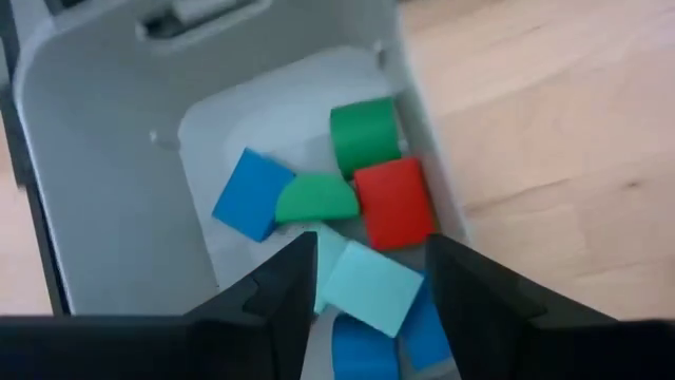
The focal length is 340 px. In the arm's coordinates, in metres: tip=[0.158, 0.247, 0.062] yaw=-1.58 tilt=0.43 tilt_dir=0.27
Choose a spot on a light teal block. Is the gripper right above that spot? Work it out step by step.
Light teal block: at (371, 298)
Where the gripper would land: (375, 243)
Offset right in the image ≈ -0.001 m
Offset up in the image ≈ -0.023 m
Image right, in the arm's axes = (cos(yaw), sin(yaw)) = (cos(-1.58), sin(-1.58)) = (-0.009, -1.000)
Image up, in the arm's axes = (-sin(yaw), cos(yaw)) = (1.000, -0.009)
Move = offset right × image right + offset up × image up = -0.001 × (-0.009, -1.000) + (-0.023) × (1.000, -0.009) = (-0.023, 0.001) m
New position = tip + move = (0.158, 0.247) + (-0.023, 0.001) = (0.135, 0.248) m
Length of the move = √((-0.023)² + 0.001²) = 0.023 m
Lined up (within 0.02 m)? 0.023 ≥ 0.02, so no
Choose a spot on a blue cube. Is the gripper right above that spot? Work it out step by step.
Blue cube: at (250, 194)
Where the gripper would land: (375, 243)
Offset right in the image ≈ -0.060 m
Offset up in the image ≈ 0.022 m
Image right, in the arm's axes = (cos(yaw), sin(yaw)) = (cos(-1.58), sin(-1.58)) = (-0.009, -1.000)
Image up, in the arm's axes = (-sin(yaw), cos(yaw)) = (1.000, -0.009)
Move = offset right × image right + offset up × image up = -0.060 × (-0.009, -1.000) + 0.022 × (1.000, -0.009) = (0.023, 0.060) m
New position = tip + move = (0.158, 0.247) + (0.023, 0.060) = (0.181, 0.307) m
Length of the move = √(0.023² + 0.060²) = 0.064 m
Lined up (within 0.02 m)? 0.064 ≥ 0.02, so no
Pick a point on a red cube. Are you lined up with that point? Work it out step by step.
Red cube: at (393, 202)
Where the gripper would land: (375, 243)
Offset right in the image ≈ 0.009 m
Offset up in the image ≈ 0.018 m
Image right, in the arm's axes = (cos(yaw), sin(yaw)) = (cos(-1.58), sin(-1.58)) = (-0.009, -1.000)
Image up, in the arm's axes = (-sin(yaw), cos(yaw)) = (1.000, -0.009)
Move = offset right × image right + offset up × image up = 0.009 × (-0.009, -1.000) + 0.018 × (1.000, -0.009) = (0.018, -0.009) m
New position = tip + move = (0.158, 0.247) + (0.018, -0.009) = (0.176, 0.238) m
Length of the move = √(0.018² + (-0.009)²) = 0.02012 m
Lined up (within 0.02 m)? 0.02012 ≥ 0.02, so no
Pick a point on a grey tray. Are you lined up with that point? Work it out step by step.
Grey tray: at (115, 159)
Where the gripper would land: (375, 243)
Offset right in the image ≈ -0.115 m
Offset up in the image ≈ 0.037 m
Image right, in the arm's axes = (cos(yaw), sin(yaw)) = (cos(-1.58), sin(-1.58)) = (-0.009, -1.000)
Image up, in the arm's axes = (-sin(yaw), cos(yaw)) = (1.000, -0.009)
Move = offset right × image right + offset up × image up = -0.115 × (-0.009, -1.000) + 0.037 × (1.000, -0.009) = (0.038, 0.115) m
New position = tip + move = (0.158, 0.247) + (0.038, 0.115) = (0.196, 0.362) m
Length of the move = √(0.038² + 0.115²) = 0.121 m
Lined up (within 0.02 m)? 0.121 ≥ 0.02, so no
